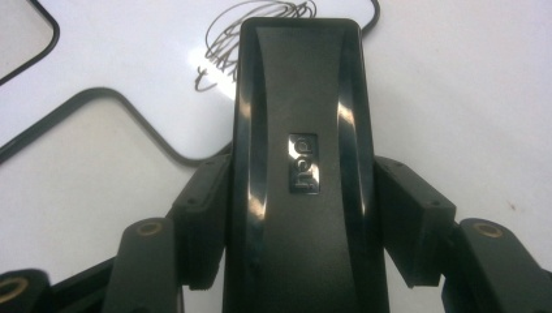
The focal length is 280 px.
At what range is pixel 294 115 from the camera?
0.089 m

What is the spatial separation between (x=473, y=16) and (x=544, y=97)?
0.224 ft

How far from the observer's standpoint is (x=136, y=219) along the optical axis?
0.468 feet

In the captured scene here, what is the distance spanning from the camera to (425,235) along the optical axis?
66mm

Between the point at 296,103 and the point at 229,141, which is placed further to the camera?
the point at 229,141

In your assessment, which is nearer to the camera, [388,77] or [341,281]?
[341,281]

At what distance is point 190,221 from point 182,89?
118 mm

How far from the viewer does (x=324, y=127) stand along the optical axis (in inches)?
3.46

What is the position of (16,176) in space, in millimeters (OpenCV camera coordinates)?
(-137, 10, 149)

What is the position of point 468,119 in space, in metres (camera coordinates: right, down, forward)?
(0.114, -0.022, 0.165)

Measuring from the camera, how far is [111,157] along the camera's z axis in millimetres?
153

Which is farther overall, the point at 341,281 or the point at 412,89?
the point at 412,89

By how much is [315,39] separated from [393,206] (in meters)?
0.060

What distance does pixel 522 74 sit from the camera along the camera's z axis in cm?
17.6

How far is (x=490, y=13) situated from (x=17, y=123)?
300mm

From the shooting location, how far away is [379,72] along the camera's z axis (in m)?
0.173

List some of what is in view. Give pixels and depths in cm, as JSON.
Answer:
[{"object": "block", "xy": [300, 162], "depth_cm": 8.5}, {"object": "scribble", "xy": [225, 42], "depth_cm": 17.3}]

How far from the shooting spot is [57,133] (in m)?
0.156
